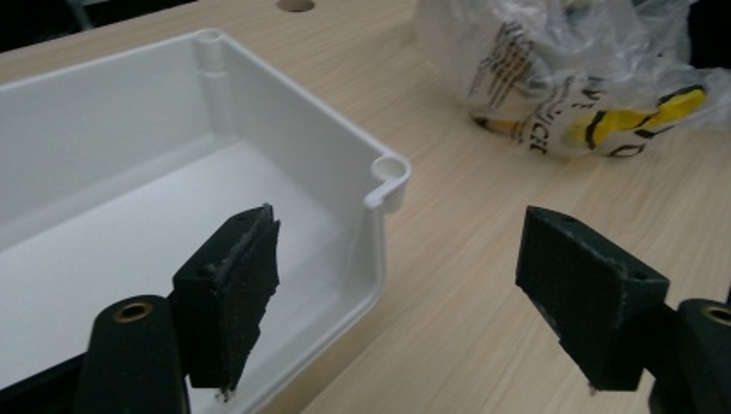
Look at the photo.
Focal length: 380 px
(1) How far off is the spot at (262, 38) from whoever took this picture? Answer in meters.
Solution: approximately 0.422 meters
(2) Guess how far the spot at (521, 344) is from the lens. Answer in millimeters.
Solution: approximately 215 millimeters
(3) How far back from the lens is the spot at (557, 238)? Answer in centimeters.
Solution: approximately 8.5 centimeters
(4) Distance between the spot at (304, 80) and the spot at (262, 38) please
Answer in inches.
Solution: approximately 3.9 inches
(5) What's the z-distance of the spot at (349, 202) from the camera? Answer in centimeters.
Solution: approximately 23.4 centimeters
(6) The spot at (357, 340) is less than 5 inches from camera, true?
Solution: no
